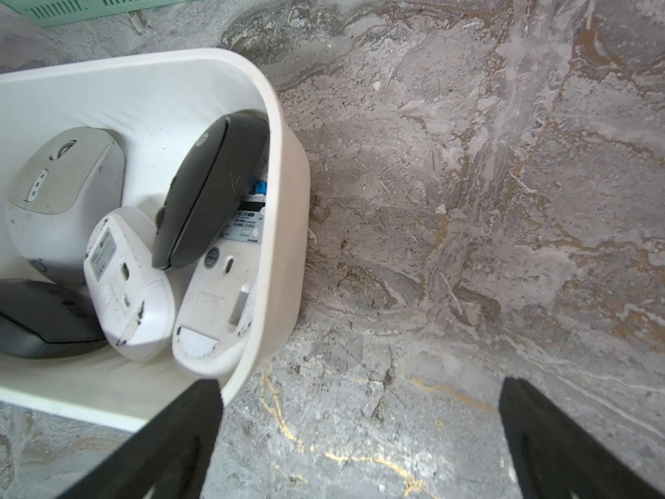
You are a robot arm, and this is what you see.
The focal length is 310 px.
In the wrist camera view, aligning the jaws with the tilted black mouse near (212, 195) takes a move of 3.1 inches to the left and 1.1 inches up.
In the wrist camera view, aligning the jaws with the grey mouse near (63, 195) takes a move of 7.9 inches to the left and 0.4 inches up.
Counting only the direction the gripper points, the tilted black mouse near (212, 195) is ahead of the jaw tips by 3.3 inches.
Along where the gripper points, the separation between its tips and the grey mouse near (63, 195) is 5.0 inches.
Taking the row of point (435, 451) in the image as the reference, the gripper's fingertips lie above it.
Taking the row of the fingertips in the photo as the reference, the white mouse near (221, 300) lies above it.
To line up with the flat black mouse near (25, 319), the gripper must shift left.
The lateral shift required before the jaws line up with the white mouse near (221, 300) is 2.9 inches to the left.
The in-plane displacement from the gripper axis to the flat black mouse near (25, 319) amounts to 7.5 inches to the left and 1.4 inches down.
